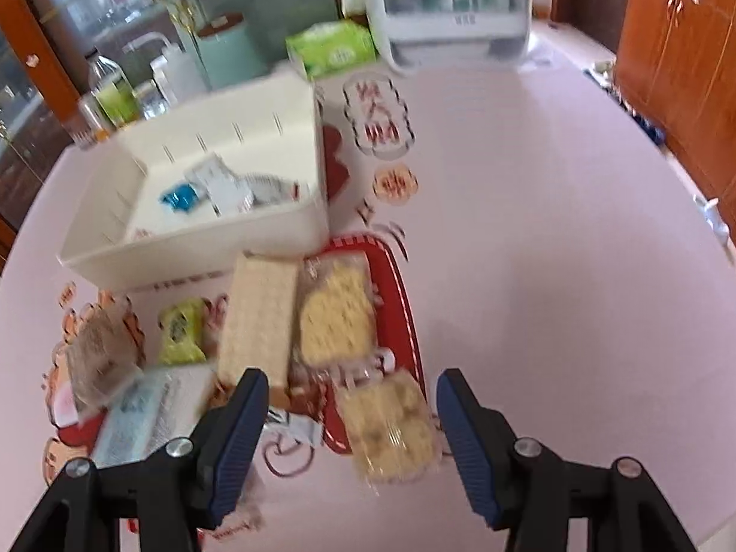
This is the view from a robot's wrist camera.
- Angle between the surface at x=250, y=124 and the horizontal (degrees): 85
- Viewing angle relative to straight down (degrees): 32
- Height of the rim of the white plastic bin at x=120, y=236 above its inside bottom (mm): 83
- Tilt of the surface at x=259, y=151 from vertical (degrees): 88
